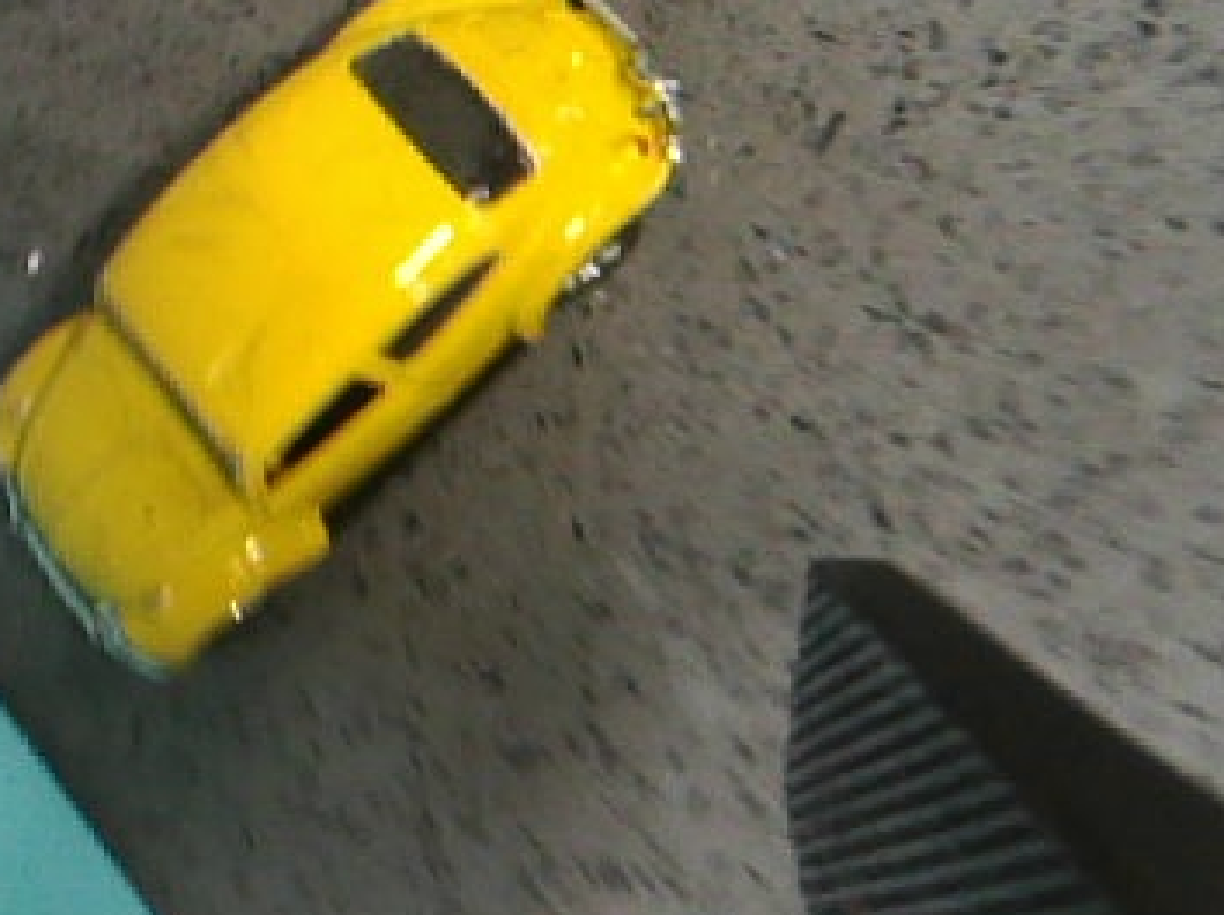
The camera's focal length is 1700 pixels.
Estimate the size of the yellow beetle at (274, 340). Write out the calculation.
Actual size ≈ 11.0 cm
Edge pixels: (48, 570), (604, 8)
Apparent size = √((604 - 48)² + (570 - 8)²) = 791 px
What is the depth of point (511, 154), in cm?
21.2
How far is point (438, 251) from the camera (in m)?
0.21
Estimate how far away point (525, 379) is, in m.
0.24
